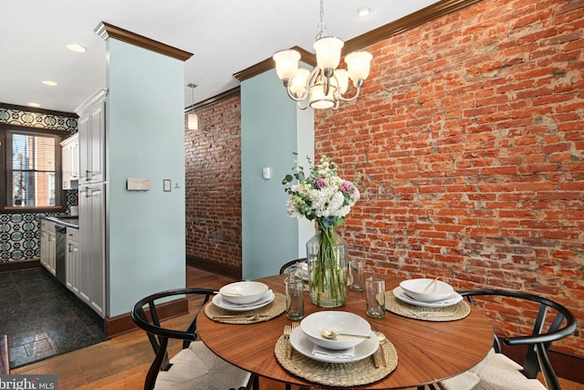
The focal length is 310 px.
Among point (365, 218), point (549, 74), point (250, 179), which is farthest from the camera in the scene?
point (250, 179)

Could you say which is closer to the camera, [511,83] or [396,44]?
[511,83]

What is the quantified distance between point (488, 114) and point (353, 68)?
3.89ft

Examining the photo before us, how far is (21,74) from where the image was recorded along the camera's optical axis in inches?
152

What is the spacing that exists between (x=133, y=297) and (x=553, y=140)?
3.59m

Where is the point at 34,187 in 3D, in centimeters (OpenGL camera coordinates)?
(-449, 13, -533)

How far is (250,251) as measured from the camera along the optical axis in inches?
147

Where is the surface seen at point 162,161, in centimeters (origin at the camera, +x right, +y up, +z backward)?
(-131, 34, -308)

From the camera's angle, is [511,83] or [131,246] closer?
[511,83]

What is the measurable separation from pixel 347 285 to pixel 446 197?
1.50m

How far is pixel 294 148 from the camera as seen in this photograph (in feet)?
10.7

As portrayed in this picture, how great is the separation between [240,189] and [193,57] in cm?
180

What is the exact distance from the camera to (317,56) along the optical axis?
1.81 m

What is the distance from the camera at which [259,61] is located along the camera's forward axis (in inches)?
139

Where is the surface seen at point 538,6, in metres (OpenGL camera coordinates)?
(1.70, 1.29, -2.12)

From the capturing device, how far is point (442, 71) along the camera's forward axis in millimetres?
2549

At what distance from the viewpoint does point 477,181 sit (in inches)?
93.3

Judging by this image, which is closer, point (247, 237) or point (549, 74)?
point (549, 74)

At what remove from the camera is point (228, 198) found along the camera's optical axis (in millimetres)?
4618

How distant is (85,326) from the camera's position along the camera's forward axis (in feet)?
9.53

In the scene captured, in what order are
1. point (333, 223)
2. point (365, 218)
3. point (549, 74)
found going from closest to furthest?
1. point (333, 223)
2. point (549, 74)
3. point (365, 218)

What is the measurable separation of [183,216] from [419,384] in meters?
2.90

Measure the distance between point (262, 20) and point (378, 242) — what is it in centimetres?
229
